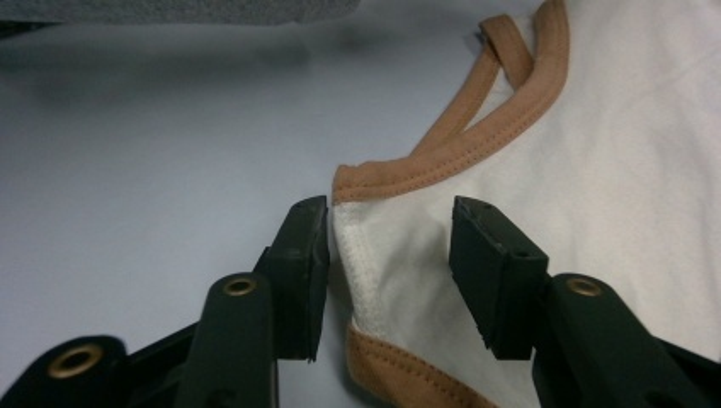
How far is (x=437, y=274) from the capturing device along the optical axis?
9.4 centimetres

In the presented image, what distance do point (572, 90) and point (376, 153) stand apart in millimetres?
92

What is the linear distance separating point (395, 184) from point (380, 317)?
0.135 ft

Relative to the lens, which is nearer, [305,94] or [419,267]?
[419,267]

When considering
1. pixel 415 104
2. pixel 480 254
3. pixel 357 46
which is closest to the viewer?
pixel 480 254

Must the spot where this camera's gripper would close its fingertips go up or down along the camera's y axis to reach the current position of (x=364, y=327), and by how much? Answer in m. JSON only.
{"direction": "down", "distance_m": 0.021}

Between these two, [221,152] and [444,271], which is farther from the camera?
[221,152]

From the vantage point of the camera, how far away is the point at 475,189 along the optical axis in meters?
0.114

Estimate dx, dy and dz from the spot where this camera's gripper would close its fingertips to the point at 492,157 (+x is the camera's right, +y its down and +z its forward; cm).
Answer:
(3.8, -2.3, 1.8)

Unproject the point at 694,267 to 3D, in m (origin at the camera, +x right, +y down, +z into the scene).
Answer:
(0.105, 0.020, 0.115)

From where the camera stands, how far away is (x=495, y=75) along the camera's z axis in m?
0.163

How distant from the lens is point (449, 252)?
9.4 centimetres

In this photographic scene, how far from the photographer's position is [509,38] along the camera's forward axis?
0.563 feet

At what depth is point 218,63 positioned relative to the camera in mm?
162

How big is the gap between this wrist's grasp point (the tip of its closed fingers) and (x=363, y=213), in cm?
1.4

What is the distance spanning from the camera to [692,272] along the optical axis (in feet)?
0.373

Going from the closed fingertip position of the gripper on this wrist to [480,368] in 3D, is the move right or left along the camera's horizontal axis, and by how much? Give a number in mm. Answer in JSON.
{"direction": "right", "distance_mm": 19}

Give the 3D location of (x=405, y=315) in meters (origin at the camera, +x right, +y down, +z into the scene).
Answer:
(0.011, 0.027, 0.088)

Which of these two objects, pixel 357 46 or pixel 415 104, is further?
pixel 357 46

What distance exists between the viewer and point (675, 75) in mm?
163

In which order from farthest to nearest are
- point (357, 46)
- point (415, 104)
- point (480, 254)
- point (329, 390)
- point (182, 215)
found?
point (357, 46)
point (415, 104)
point (182, 215)
point (329, 390)
point (480, 254)

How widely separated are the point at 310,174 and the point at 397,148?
0.110 feet

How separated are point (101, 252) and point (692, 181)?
203 millimetres

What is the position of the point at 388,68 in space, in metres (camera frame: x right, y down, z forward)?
(0.013, -0.059, 0.162)

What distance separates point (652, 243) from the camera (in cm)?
11.9

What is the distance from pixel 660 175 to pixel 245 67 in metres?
0.170

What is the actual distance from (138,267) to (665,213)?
0.173 m
